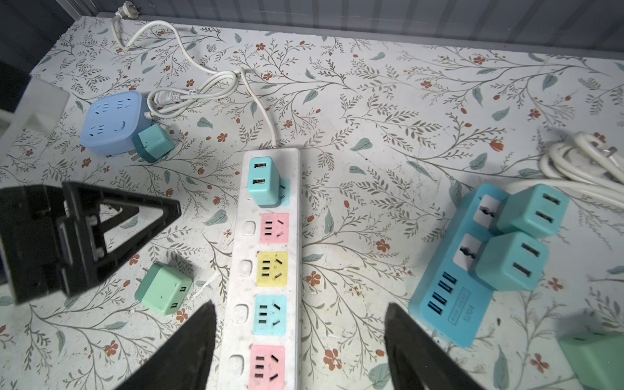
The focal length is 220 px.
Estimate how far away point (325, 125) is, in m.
0.335
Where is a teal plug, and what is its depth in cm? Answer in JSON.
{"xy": [512, 259], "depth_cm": 17.5}
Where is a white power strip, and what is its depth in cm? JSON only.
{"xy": [261, 337], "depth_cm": 21.7}
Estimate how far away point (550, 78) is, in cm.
31.6
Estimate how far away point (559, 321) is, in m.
0.217
